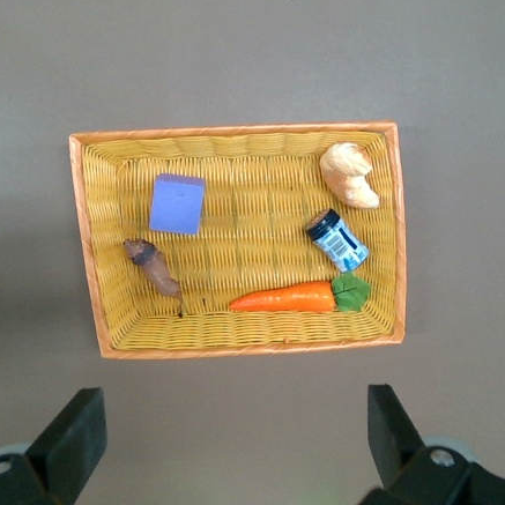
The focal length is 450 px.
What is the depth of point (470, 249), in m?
0.628
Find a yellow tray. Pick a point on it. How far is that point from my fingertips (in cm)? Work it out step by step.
Where the fingertips would meet: at (237, 392), depth: about 16.4 cm
Yellow tray: at (93, 239), depth: about 54.1 cm
Forward = object depth - fingertip depth = 54.1 - 16.4 = 37.7 cm
Right of the fingertips: about -20.0 cm
Down from the fingertips: about -4.7 cm
Total distance = sqrt(forward^2 + right^2 + down^2) = sqrt(37.7^2 + (-20.0)^2 + (-4.7)^2) = 42.9 cm
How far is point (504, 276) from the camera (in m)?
0.636
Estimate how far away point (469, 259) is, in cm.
63.0
